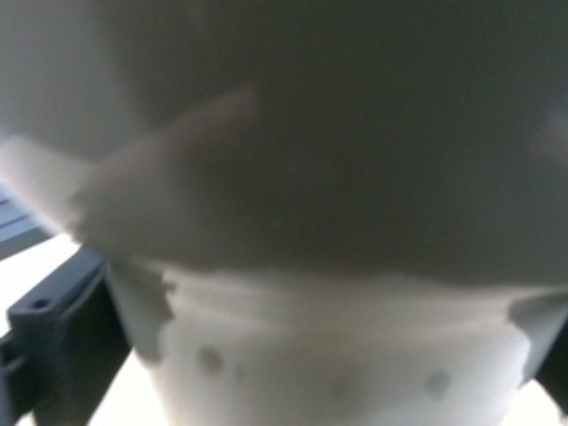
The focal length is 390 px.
the point at (x=567, y=382) to the point at (x=84, y=331) dist (cm): 9.2
distance between the point at (x=27, y=281) and the point at (x=103, y=378) (cm): 20.6
the point at (x=66, y=336) z distance from camera (cm): 6.5
